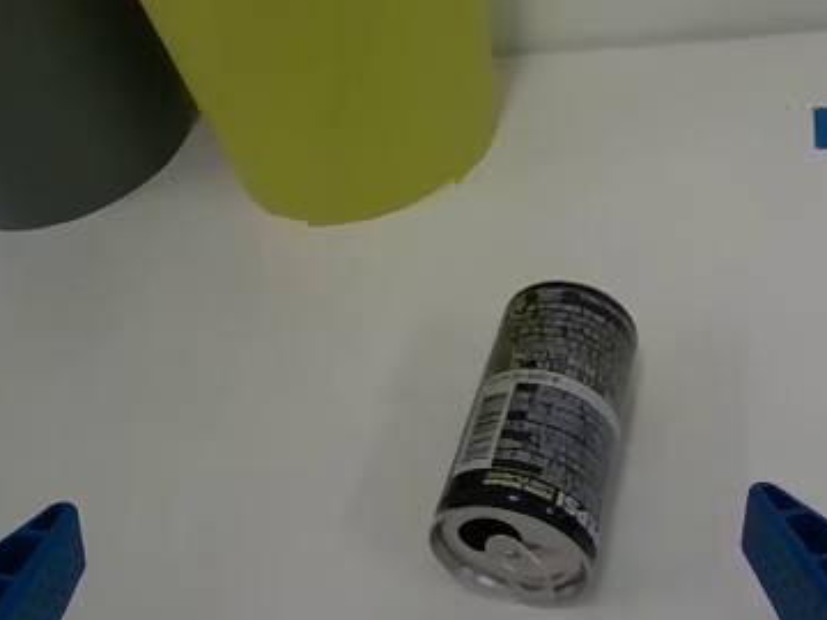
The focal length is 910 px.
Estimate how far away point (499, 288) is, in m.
0.42
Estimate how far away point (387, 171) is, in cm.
46.8
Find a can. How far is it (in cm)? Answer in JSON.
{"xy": [538, 448], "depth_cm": 28.3}
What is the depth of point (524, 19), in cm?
58.0
